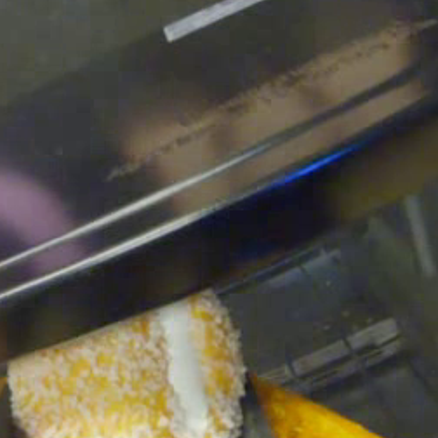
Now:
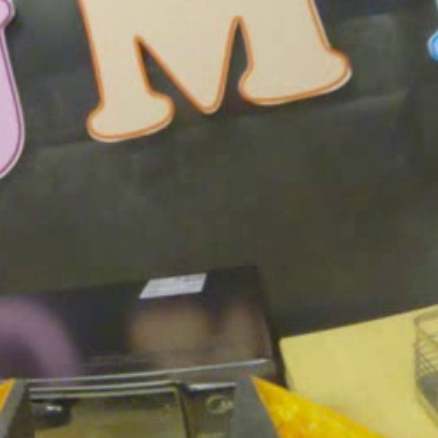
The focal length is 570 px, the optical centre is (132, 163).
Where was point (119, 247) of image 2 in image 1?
[73, 50]
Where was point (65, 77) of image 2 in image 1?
out of view
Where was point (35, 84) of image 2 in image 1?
out of view
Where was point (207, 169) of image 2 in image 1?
out of view
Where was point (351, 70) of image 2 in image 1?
out of view
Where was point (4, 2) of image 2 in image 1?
out of view
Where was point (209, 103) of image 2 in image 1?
out of view
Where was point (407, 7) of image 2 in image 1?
out of view
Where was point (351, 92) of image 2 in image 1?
out of view
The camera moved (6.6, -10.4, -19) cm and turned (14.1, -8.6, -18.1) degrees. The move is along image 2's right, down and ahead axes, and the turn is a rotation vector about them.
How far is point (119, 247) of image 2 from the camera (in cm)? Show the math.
In image 1: (73, 50)
Lens distortion: too large to triangulate
Estimated depth ≈ 77.3 cm
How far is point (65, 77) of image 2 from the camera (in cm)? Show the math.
In image 1: out of view, so can't triangulate
Estimated depth ≈ 76.7 cm
